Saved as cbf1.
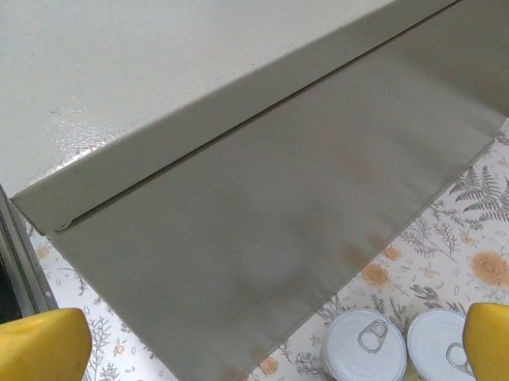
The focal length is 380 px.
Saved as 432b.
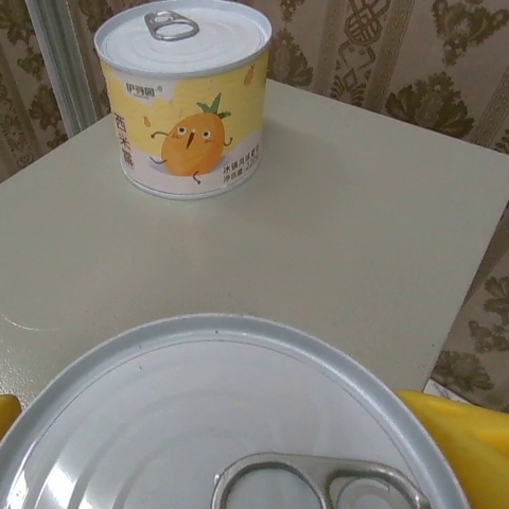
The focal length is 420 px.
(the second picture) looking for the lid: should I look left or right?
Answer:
left
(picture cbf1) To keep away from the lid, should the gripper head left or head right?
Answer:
left
